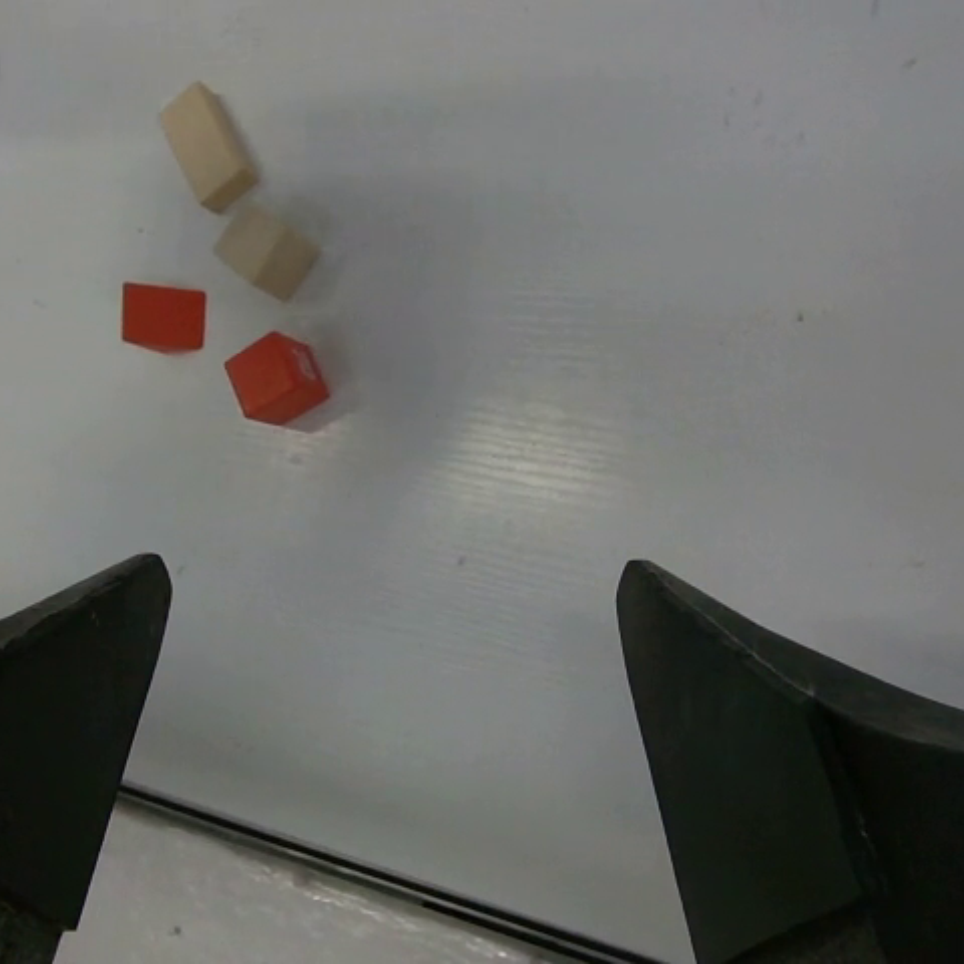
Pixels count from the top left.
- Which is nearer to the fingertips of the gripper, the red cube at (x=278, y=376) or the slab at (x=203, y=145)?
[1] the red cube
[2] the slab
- 1
